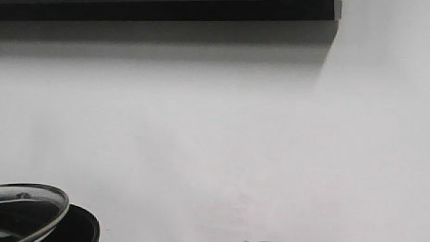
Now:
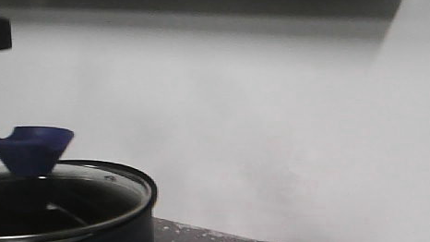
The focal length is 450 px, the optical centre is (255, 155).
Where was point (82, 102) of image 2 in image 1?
[23, 136]
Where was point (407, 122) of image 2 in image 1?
[347, 138]
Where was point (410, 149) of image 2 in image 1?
[351, 163]
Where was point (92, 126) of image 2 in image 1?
[35, 159]
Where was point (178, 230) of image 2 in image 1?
out of view
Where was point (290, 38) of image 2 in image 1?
[230, 63]
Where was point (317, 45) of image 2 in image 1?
[257, 69]
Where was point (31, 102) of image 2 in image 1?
out of view
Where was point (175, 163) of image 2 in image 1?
[125, 192]
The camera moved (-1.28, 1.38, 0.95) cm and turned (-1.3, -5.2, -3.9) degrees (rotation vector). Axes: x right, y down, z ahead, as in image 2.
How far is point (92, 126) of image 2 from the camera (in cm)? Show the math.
In image 1: (35, 159)
Lens distortion: small
Without the rotation = (35, 159) rotated by (1.3, 5.2, 3.9) degrees = (84, 136)
Disparity in y = 136 − 126 = 10 px
Pixels from centre = 136 − 155 = -19 px
Depth = (focal length × move down − pixels from centre × move ahead) / disparity = (450 × 1.38 − (-19) × 0.95) / 10 = (621 − (-18.05)) / 10 = 639.05 / 10 = 63.9 cm
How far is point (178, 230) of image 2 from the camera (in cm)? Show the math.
In image 1: out of view, so can't triangulate
Depth by eye ≈ 61.5 cm
